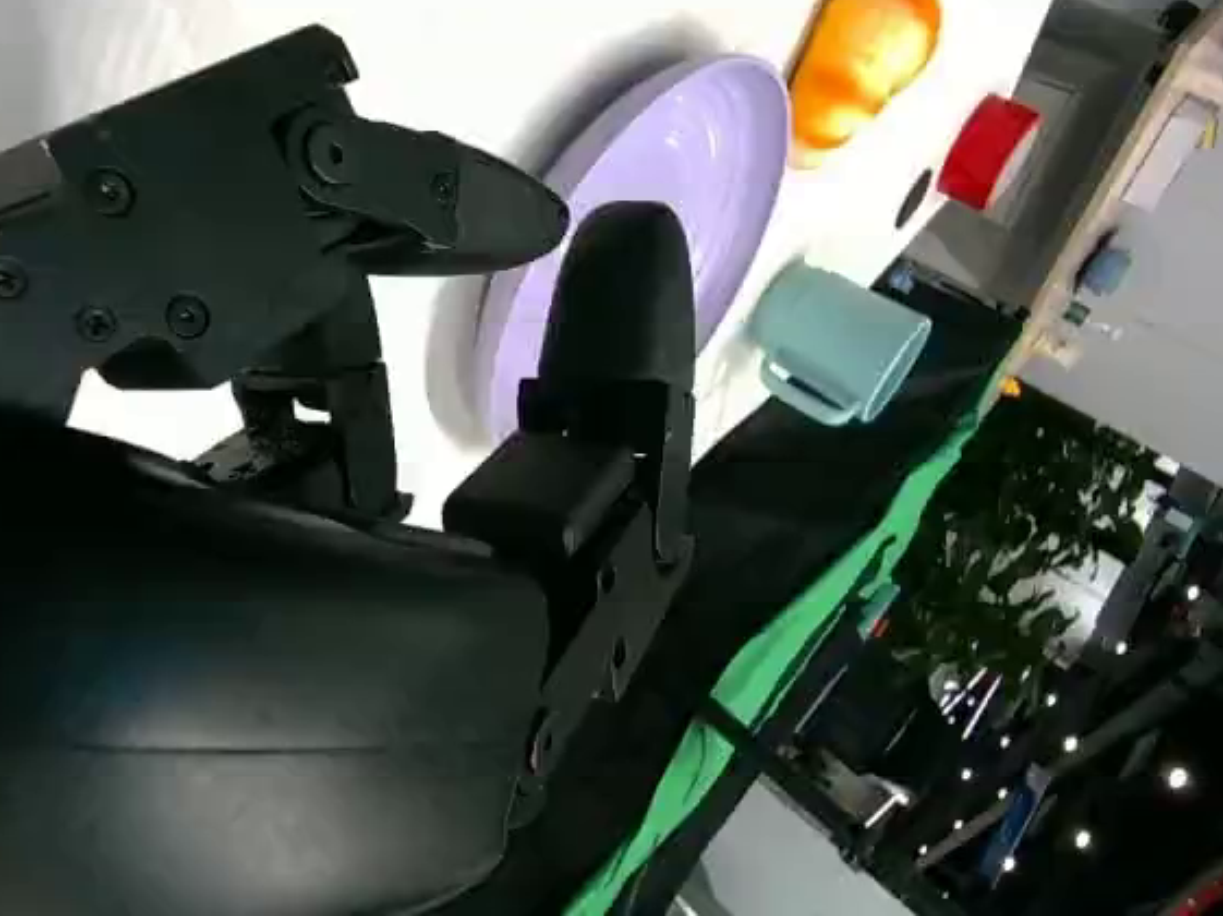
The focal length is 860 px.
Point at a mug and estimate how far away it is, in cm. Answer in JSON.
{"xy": [838, 343], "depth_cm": 53.9}
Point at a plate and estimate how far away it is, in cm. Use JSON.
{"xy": [694, 140], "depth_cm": 35.3}
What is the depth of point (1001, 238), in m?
2.130
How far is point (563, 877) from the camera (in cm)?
74.9
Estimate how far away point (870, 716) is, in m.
3.260
